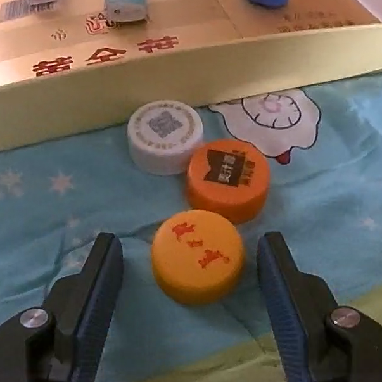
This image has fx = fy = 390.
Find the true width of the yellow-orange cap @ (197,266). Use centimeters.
Best guess: 2.9 cm.

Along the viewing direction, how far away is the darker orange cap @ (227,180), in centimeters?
Maybe 13.3 cm.

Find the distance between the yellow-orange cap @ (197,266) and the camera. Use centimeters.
Depth: 11.3 cm.

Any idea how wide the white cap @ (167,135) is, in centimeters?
roughly 2.9 cm

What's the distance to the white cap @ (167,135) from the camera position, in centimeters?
14.6 cm, roughly.

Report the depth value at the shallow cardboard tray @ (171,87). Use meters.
The camera is 0.157 m from the shallow cardboard tray @ (171,87).

